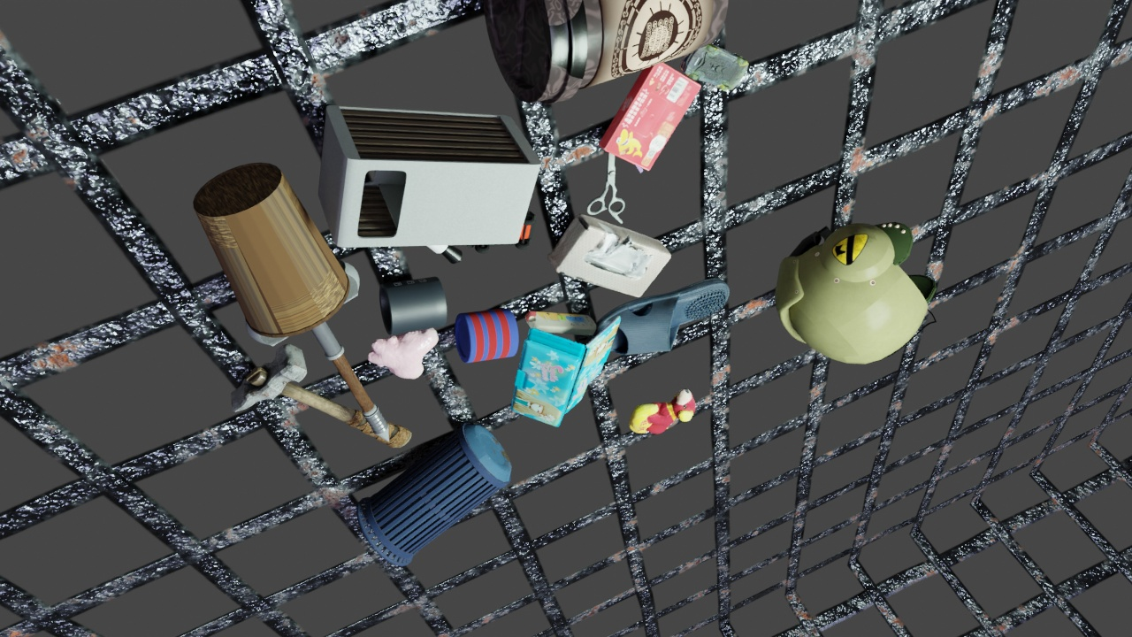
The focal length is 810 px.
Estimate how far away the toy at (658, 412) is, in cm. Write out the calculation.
Edges: (629, 427), (696, 403)
True size ≈ 14.1 cm
Size in the image = √((696 − 629)² + (427 − 403)²) = 71 px
Distance = focal length × true size ÷ size in the image = 810 × 14.1 ÷ 71 = 160.9 cm
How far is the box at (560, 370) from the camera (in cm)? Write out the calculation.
Edges: (513, 410), (620, 317)
True size ≈ 23.2 cm
Size in the image = √((620 − 513)² + (410 − 317)²) = 142 px
Distance = focal length × true size ÷ size in the image = 810 × 23.2 ÷ 142 = 132.3 cm
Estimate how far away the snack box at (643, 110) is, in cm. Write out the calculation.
Edges: (677, 70), (623, 159)
True size ≈ 13.9 cm
Size in the image = √((677 − 623)² + (159 − 70)²) = 104 px
Distance = focal length × true size ÷ size in the image = 810 × 13.9 ÷ 104 = 108.3 cm
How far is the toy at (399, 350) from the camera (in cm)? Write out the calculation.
Edges: (371, 344), (436, 344)
True size ≈ 9.6 cm
Size in the image = 436 − 371 = 65 px
Distance = focal length × true size ÷ size in the image = 810 × 9.6 ÷ 65 = 119.6 cm
